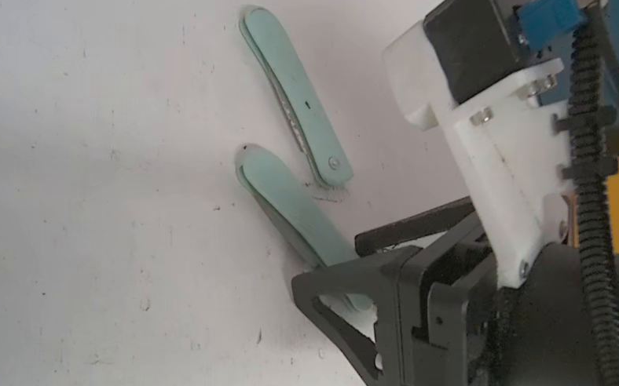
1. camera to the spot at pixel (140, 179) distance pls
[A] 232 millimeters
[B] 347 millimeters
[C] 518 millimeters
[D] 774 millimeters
[A] 232 millimeters
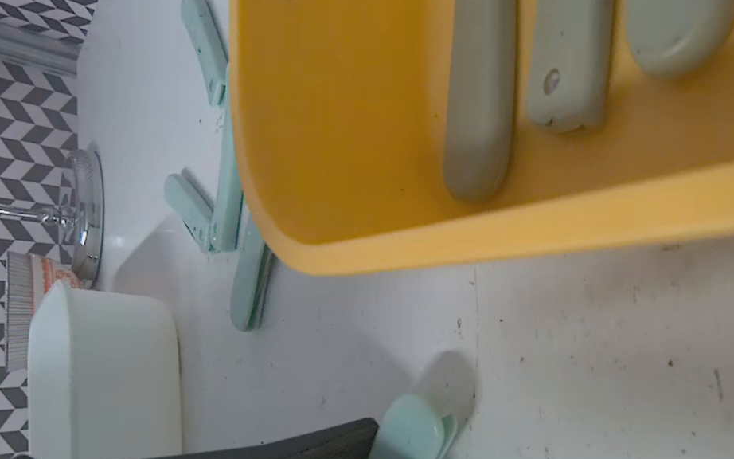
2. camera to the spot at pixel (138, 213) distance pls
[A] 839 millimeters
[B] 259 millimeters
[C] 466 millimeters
[C] 466 millimeters
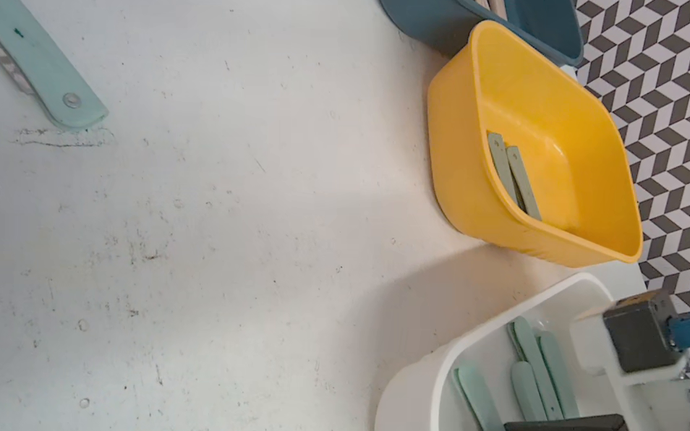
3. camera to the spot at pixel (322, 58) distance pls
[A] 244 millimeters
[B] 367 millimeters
[B] 367 millimeters
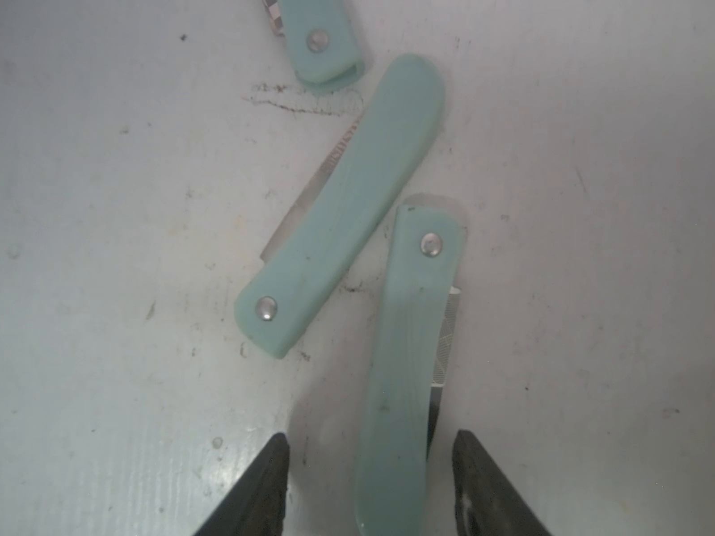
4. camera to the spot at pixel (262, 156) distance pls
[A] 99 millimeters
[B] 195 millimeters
[A] 99 millimeters
